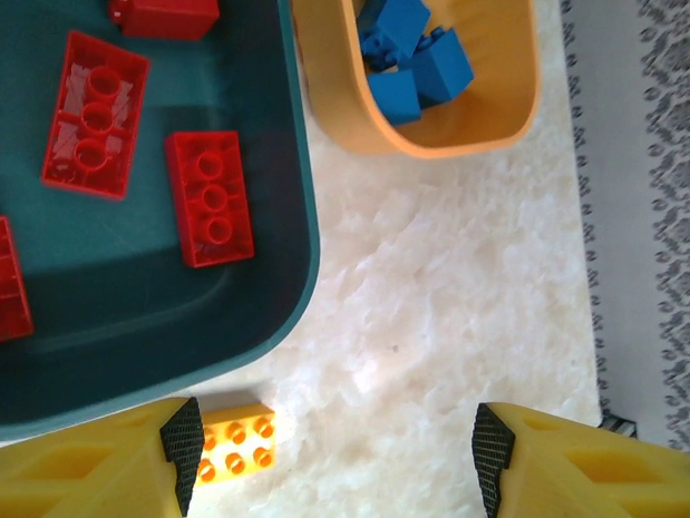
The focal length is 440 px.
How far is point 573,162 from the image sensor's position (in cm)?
46.3

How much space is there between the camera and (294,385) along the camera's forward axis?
0.898 ft

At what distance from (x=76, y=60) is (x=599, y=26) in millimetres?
532

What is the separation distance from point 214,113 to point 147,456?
203mm

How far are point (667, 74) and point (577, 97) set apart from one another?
88 mm

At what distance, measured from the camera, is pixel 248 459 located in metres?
0.23

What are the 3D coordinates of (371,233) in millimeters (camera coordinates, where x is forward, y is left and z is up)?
(306, -18, 18)

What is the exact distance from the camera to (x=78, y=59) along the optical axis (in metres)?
0.18

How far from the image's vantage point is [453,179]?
0.35m

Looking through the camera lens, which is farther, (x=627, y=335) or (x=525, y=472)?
(x=627, y=335)

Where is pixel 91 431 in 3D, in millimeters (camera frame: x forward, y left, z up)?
(72, 43, -29)

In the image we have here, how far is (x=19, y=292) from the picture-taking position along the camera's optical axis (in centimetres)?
17.1

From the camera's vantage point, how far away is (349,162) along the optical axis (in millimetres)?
294

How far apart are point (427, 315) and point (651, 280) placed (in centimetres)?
34.0

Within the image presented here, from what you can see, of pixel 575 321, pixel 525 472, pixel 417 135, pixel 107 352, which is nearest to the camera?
pixel 525 472

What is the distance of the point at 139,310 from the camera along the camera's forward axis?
0.22m

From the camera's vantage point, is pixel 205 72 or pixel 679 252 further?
pixel 679 252

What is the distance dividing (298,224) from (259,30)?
0.09 metres

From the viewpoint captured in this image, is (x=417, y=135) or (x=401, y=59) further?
(x=417, y=135)

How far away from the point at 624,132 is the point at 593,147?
3.6 cm

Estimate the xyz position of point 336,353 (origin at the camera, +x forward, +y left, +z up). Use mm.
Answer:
(291, 6, -63)

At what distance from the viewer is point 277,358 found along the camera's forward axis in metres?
0.27

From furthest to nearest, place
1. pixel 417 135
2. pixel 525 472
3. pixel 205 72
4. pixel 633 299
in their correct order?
1. pixel 633 299
2. pixel 417 135
3. pixel 205 72
4. pixel 525 472
